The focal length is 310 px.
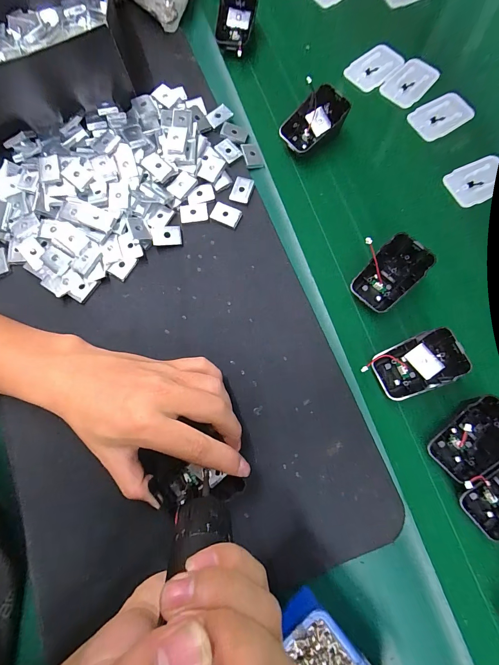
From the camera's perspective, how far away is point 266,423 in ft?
0.886

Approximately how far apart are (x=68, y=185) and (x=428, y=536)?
477 mm

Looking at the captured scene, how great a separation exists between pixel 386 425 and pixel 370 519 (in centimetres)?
9.2

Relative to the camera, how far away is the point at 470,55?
0.774 metres

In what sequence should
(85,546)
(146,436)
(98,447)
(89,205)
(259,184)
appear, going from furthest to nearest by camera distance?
(259,184) → (89,205) → (85,546) → (98,447) → (146,436)

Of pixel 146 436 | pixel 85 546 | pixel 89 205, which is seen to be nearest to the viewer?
pixel 146 436

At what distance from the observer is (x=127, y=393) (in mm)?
208

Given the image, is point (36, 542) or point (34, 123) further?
point (34, 123)

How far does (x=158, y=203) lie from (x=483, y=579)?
44.2 centimetres

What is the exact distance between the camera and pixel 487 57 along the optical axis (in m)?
0.824

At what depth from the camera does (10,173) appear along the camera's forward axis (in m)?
0.325

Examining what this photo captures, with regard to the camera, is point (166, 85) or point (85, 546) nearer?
point (85, 546)

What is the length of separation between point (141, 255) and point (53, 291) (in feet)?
0.301

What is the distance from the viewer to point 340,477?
0.257 metres

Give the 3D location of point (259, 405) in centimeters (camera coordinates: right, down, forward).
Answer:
(0.9, 6.5, 27.4)

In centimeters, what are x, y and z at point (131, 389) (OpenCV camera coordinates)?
(-8.1, 3.9, 21.1)

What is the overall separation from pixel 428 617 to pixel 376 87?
1.729 feet

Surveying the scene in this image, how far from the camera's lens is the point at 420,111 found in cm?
35.4

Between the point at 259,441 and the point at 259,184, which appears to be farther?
the point at 259,184

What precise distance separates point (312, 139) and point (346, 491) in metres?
0.356

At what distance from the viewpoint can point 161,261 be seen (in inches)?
12.26

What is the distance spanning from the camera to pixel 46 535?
0.255 meters

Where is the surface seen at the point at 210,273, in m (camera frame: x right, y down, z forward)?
(-0.039, -0.059, 0.307)
